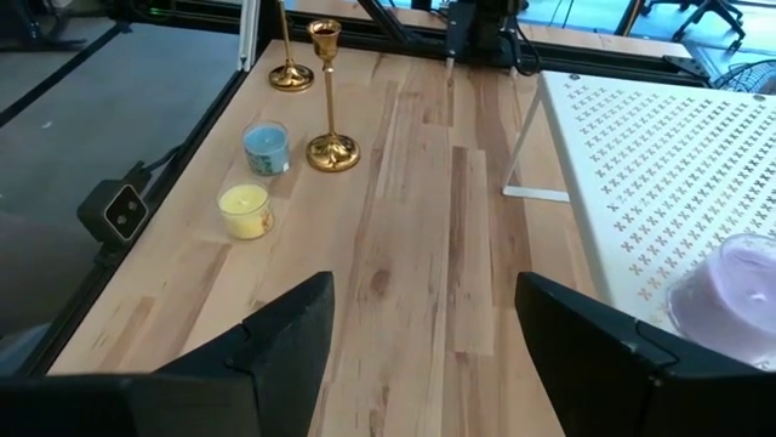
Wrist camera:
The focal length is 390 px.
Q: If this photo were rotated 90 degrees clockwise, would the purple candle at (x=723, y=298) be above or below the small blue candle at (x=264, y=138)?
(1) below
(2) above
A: (1) below
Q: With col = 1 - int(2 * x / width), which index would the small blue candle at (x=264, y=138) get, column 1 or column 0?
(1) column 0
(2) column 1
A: (2) column 1
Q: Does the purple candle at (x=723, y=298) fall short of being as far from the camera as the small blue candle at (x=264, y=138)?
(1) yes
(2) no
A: (1) yes
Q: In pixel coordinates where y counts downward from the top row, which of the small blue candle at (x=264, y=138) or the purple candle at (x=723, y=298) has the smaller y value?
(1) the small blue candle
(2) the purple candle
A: (1) the small blue candle
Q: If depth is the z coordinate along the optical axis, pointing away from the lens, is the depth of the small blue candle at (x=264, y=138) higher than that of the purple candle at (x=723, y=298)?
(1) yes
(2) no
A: (1) yes
